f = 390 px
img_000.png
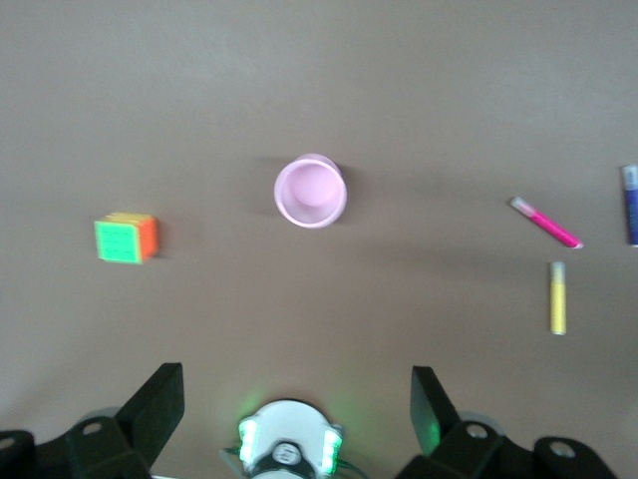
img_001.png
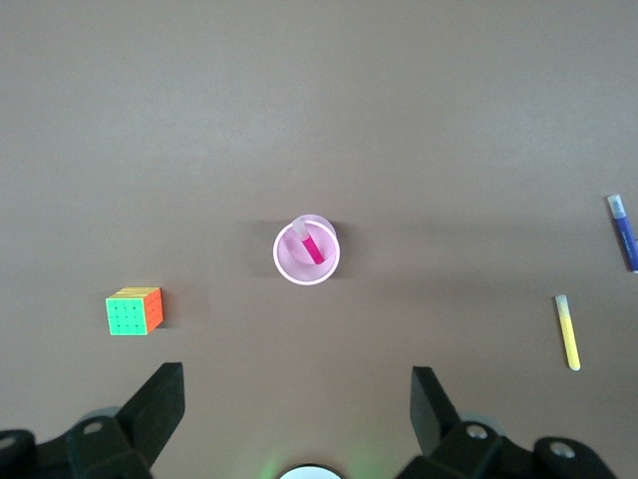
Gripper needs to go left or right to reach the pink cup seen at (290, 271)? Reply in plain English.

Aligning the TCP with the pink cup seen at (290, 271) requires a shift to the left.

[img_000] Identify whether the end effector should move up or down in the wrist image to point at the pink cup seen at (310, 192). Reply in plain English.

To be aimed dead at the pink cup seen at (310, 192), I should move in my camera view up.

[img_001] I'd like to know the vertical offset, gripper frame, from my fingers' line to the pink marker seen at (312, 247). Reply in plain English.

The up/down move of the end effector in its own frame that lines it up with the pink marker seen at (312, 247) is 0.8 inches up.

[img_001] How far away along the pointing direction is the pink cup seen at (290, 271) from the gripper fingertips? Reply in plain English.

The forward distance from the fingertips along the gripper's pointing direction to the pink cup seen at (290, 271) is 15.3 inches.

